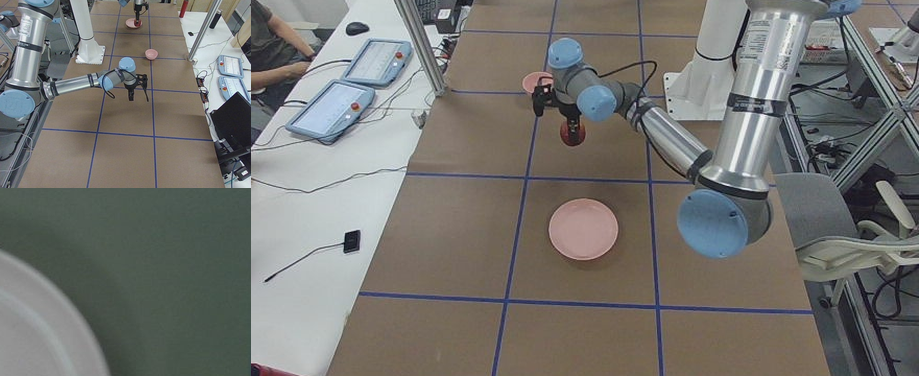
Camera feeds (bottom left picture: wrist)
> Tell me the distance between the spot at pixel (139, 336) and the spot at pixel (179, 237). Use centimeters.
Close to 7 centimeters.
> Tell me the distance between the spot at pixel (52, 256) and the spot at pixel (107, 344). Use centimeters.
Close to 7 centimeters.
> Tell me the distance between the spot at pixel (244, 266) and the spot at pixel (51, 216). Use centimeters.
Close to 13 centimeters.
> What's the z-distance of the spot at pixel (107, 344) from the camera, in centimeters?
I'd estimate 27 centimeters.
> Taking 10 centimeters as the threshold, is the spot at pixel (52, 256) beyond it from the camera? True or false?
true
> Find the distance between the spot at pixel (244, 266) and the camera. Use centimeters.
I'd say 29 centimeters.
